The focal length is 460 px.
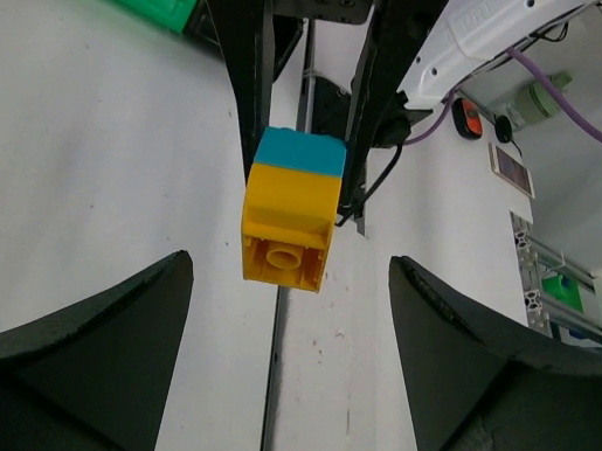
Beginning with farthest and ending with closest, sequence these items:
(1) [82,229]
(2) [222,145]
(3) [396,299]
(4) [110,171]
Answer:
(2) [222,145], (4) [110,171], (1) [82,229], (3) [396,299]

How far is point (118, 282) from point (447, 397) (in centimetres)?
33.9

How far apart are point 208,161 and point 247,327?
0.569 ft

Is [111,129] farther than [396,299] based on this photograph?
Yes

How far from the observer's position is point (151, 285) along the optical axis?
11.5 centimetres

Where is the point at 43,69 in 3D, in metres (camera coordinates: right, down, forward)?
(-0.226, -0.137, 0.396)

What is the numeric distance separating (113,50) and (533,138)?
1010 mm

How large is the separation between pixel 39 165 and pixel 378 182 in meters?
0.349

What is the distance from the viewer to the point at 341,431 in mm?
465

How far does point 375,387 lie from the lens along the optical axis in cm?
52.7

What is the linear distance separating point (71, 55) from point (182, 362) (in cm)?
29.7

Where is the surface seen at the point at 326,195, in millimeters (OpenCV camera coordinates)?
(9, -10, 154)

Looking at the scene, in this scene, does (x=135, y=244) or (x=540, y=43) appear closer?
(x=135, y=244)

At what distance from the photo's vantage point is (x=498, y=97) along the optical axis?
0.970 meters

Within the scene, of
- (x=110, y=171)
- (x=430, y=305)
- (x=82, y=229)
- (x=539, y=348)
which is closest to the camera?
(x=539, y=348)

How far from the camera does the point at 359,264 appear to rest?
0.575 m

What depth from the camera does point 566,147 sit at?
45.91 inches

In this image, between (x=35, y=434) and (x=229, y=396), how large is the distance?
0.360 metres

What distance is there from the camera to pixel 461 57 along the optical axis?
0.426m

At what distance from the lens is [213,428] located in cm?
38.9

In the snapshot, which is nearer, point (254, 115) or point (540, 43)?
point (254, 115)

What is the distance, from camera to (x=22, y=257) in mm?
341

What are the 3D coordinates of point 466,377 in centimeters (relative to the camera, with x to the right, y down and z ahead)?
(2.9, 2.7, 8.1)
